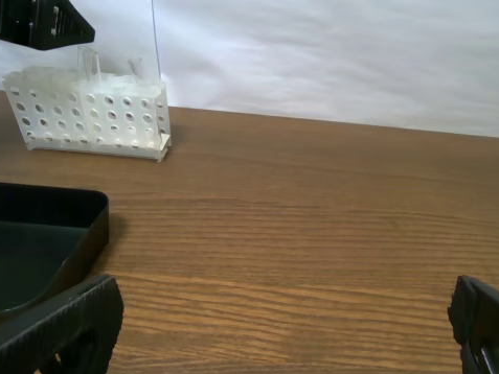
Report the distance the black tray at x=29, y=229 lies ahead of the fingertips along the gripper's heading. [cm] 19.7 centimetres more.
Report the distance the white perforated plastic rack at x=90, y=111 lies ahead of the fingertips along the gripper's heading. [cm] 34.3 centimetres more.
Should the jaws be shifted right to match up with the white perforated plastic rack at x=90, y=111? no
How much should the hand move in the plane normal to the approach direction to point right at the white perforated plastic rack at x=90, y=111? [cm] Shift 24.9 centimetres left and 4.0 centimetres down.
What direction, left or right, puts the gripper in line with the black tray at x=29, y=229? Hmm, left.
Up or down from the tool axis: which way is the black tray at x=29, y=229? It's down in the gripper's frame.
